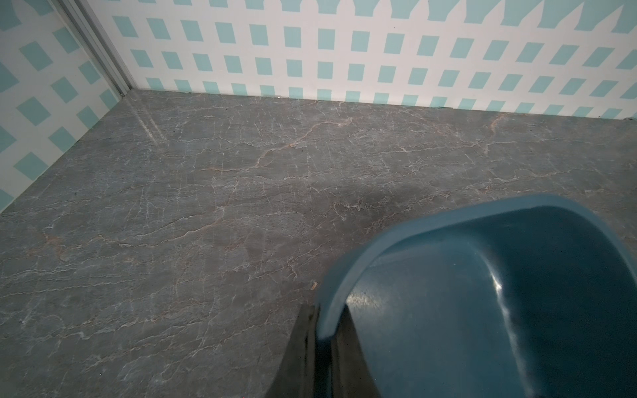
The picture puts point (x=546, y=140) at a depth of 14.9 inches.
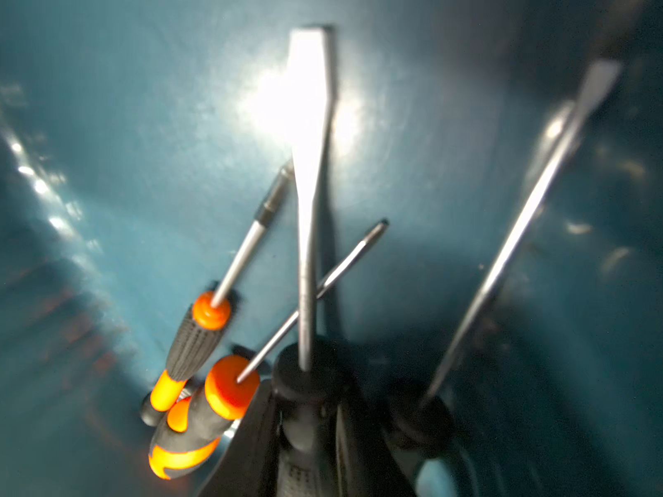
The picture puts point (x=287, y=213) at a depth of 2.8 inches.
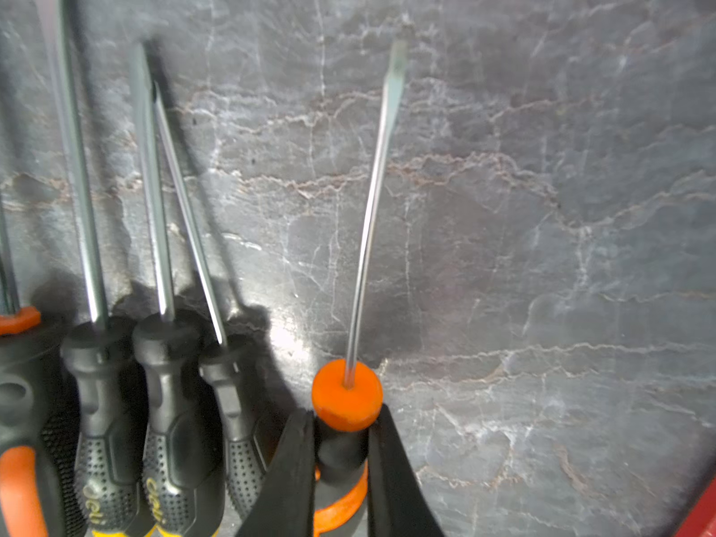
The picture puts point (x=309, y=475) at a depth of 2.6 inches.
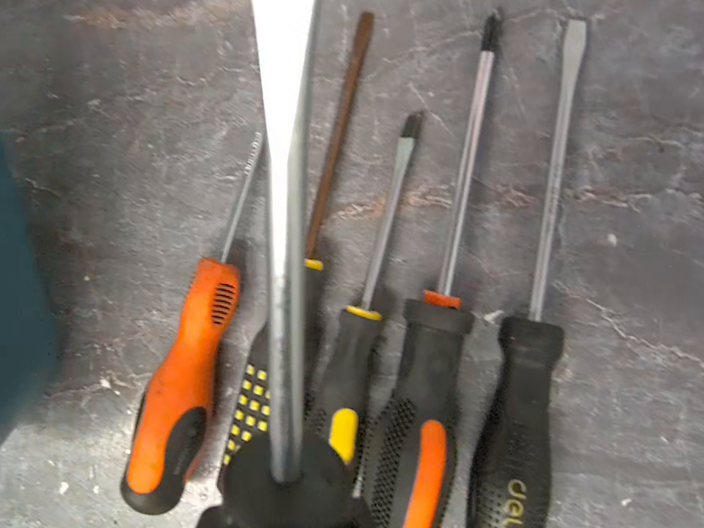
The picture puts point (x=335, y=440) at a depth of 7.6 inches.
